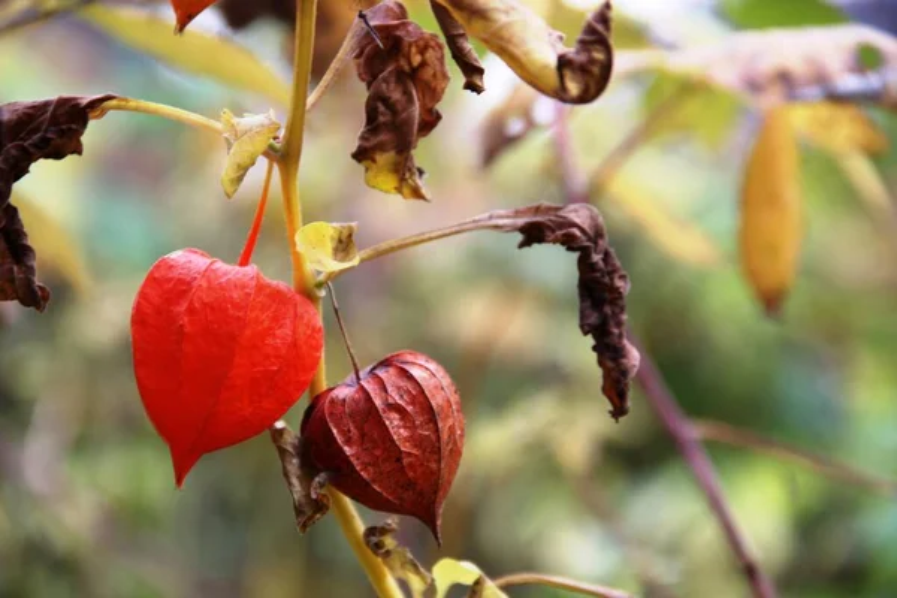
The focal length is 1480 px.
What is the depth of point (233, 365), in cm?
30.2
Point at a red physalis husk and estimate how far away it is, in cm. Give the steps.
Pixel: (219, 352)
Edges: (180, 486), (230, 265)
Span in the image = √((230 - 180)² + (486 - 265)²) = 227 px
Physical span ≈ 4.7 cm
Depth = focal length · physical span / span in the image = 1480 · 4.7 / 227 = 30.6 cm
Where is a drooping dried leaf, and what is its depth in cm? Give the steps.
Pixel: (591, 283)
Edges: (543, 204), (628, 411)
Span in the image = √((628 - 543)² + (411 - 204)²) = 224 px
Physical span ≈ 4.9 cm
Depth = focal length · physical span / span in the image = 1480 · 4.9 / 224 = 32.4 cm
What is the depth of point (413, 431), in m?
0.31
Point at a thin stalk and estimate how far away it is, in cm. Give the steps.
Pixel: (413, 242)
Edges: (317, 283), (494, 222)
Span in the image = √((494 - 317)² + (283 - 222)²) = 187 px
Physical span ≈ 4.0 cm
Depth = focal length · physical span / span in the image = 1480 · 4.0 / 187 = 31.7 cm
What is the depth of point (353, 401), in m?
0.31
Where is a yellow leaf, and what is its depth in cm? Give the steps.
Pixel: (772, 210)
Edges: (767, 313), (776, 108)
Span in the image = √((776 - 767)² + (313 - 108)²) = 205 px
Physical span ≈ 8.1 cm
Depth = focal length · physical span / span in the image = 1480 · 8.1 / 205 = 58.5 cm
